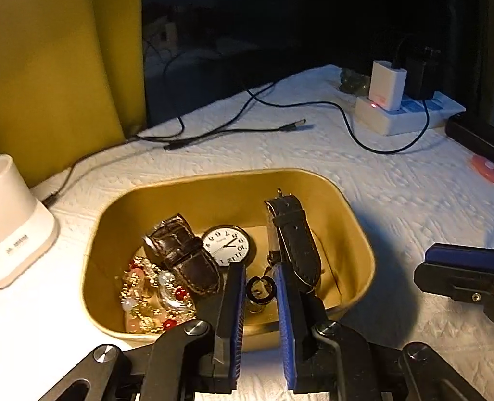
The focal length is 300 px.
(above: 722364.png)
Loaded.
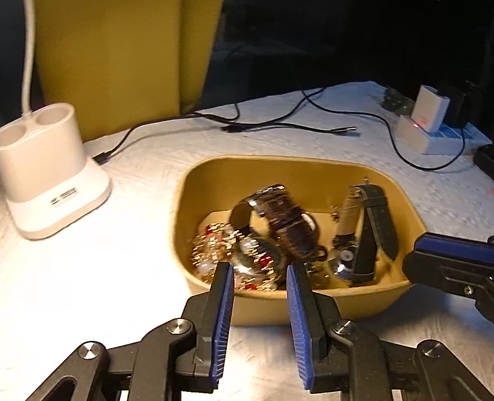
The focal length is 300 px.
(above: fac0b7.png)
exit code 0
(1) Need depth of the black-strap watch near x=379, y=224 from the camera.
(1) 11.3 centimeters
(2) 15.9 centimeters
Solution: (2) 15.9 centimeters
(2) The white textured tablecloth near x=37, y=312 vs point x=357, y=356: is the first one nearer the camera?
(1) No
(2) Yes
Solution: (1) No
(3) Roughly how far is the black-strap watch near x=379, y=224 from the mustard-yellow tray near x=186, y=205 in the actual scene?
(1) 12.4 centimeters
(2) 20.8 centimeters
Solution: (1) 12.4 centimeters
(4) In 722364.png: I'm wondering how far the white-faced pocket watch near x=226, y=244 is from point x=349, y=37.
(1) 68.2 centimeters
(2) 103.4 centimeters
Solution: (1) 68.2 centimeters
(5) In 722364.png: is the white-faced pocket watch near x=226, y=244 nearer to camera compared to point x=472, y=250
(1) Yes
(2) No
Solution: (2) No
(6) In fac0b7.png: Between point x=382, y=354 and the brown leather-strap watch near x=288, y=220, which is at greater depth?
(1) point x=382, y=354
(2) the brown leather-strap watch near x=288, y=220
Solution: (2) the brown leather-strap watch near x=288, y=220
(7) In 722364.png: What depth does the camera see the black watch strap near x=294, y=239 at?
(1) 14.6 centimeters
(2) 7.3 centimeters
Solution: (1) 14.6 centimeters
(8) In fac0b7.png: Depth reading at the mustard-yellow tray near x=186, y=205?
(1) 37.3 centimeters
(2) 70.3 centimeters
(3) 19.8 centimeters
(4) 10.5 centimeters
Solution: (3) 19.8 centimeters
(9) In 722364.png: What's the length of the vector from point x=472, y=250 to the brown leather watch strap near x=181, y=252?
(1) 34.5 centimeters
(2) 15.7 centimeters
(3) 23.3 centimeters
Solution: (2) 15.7 centimeters
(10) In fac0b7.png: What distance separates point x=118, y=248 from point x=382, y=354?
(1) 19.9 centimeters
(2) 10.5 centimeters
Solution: (1) 19.9 centimeters
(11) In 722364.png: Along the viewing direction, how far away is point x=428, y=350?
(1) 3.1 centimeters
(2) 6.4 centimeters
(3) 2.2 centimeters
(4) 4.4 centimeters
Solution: (2) 6.4 centimeters
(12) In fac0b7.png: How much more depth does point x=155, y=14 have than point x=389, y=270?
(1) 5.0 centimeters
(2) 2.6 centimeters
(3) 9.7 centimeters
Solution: (1) 5.0 centimeters
